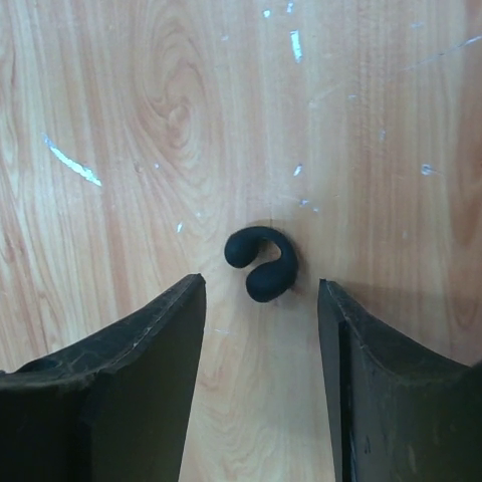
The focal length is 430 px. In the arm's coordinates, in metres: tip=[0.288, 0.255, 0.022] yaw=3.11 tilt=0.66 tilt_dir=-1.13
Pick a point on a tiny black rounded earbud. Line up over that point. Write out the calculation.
Tiny black rounded earbud: pixel (270, 280)
Where the gripper would land: (262, 288)
Gap right in the image ≈ 0.003 m
Gap up in the image ≈ 0.003 m
Image right, in the arm's axes = (cos(yaw), sin(yaw)) = (cos(3.11), sin(3.11)) = (-1.000, 0.032)
Image up, in the arm's axes = (-sin(yaw), cos(yaw)) = (-0.032, -1.000)
Move = gap right · image right + gap up · image up = 0.003 · (-1.000, 0.032) + 0.003 · (-0.032, -1.000) = (-0.003, -0.003) m
Target = tip + move = (0.288, 0.255) + (-0.003, -0.003) = (0.285, 0.252) m
Distance to move = √((-0.003)² + (-0.003)²) = 0.004 m
Lined up already (within 0.02 m)? 0.004 < 0.02, so yes
